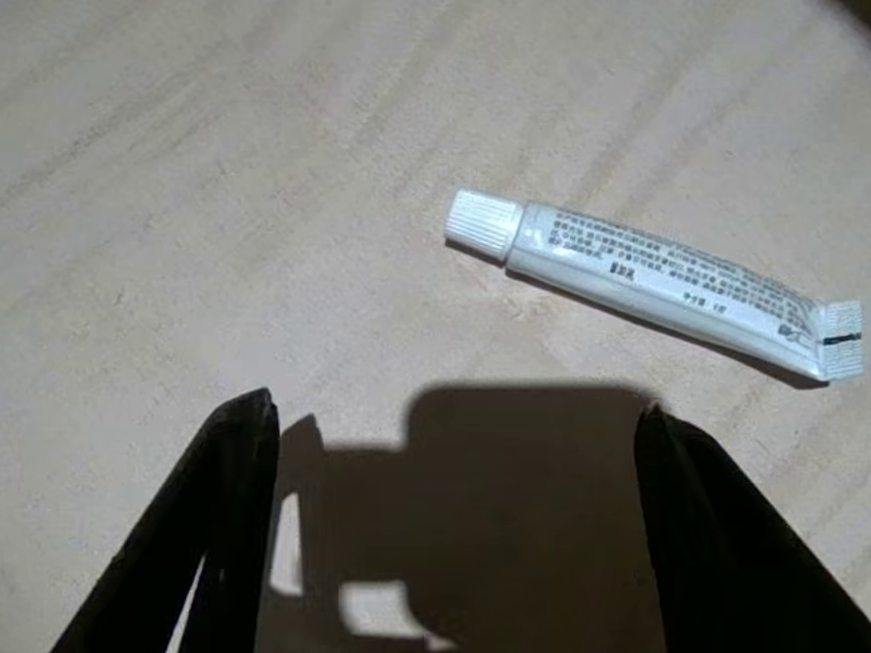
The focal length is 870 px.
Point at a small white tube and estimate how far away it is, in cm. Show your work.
Location: (633, 272)
Endpoints: (448, 215), (862, 348)
Size in the image = √((862 − 448)² + (348 − 215)²) = 435 px
Physical size ≈ 7.6 cm
Depth = focal length × physical size ÷ size in the image = 870 × 7.6 ÷ 435 = 15.2 cm
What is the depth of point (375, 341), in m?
0.165
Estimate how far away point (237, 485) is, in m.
0.099
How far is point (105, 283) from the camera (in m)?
0.170
